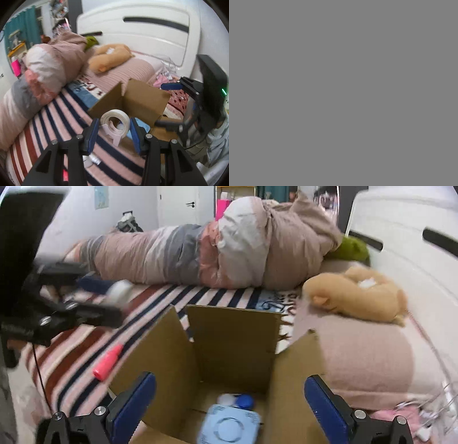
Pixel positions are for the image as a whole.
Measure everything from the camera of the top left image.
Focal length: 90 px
Input: The open cardboard box at <143, 100> is how far from the camera (inches)? Answer in JSON.
Output: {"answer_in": 10.5}
Input: The surface at <39, 90> is how far from the camera (inches)? Answer in JSON.
Output: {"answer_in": 15.0}
Input: Does the gap between the lens and the surface at <155, 63> exceed 14 inches? Answer in JSON.
Output: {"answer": true}
Input: Does the surface at <116, 40> or the surface at <184, 111> sit farther from the camera? Answer in JSON.
Output: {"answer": "surface at <116, 40>"}
Input: Which is further into the scene, the surface at <87, 76> or the surface at <129, 159>? Answer in JSON.
Output: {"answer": "surface at <87, 76>"}
